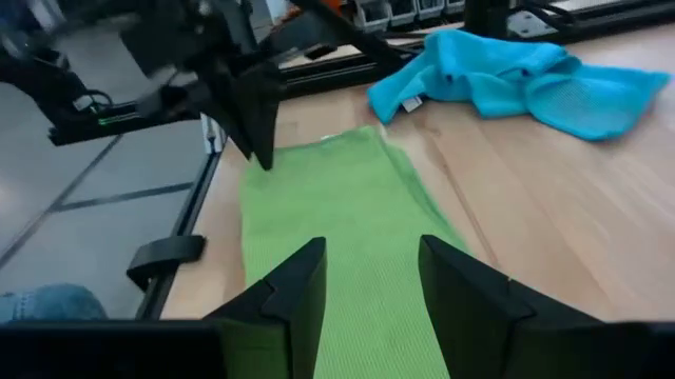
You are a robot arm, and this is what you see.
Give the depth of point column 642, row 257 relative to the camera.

~20 cm.

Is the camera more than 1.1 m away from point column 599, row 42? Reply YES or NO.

NO.

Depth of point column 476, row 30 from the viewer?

~45 cm.

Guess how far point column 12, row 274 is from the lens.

~158 cm.

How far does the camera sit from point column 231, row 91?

~27 cm.

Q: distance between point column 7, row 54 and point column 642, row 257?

~66 cm.

